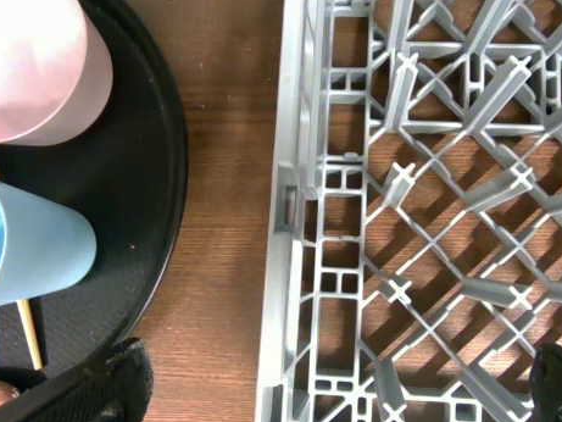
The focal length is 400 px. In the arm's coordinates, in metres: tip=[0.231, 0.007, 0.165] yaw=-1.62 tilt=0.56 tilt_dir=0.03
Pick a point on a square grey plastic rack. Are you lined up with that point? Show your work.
Square grey plastic rack: at (410, 320)
Where the gripper would land: (348, 301)
Error right in the picture ~ 0.041 m
Error up in the picture ~ -0.012 m
Picture right, in the arm's axes = (cos(yaw), sin(yaw)) = (cos(-1.62), sin(-1.62)) = (-0.049, -0.999)
Picture up, in the arm's axes = (-sin(yaw), cos(yaw)) = (0.999, -0.049)
Move = error right * picture right + error up * picture up = 0.041 * (-0.049, -0.999) + (-0.012) * (0.999, -0.049) = (-0.014, -0.040) m
Goal = tip + move = (0.231, 0.007) + (-0.014, -0.040) = (0.217, -0.033) m
Length of the move = sqrt((-0.014)**2 + (-0.040)**2) = 0.042 m
Lined up (within 0.02 m)? 0.042 >= 0.02, so no
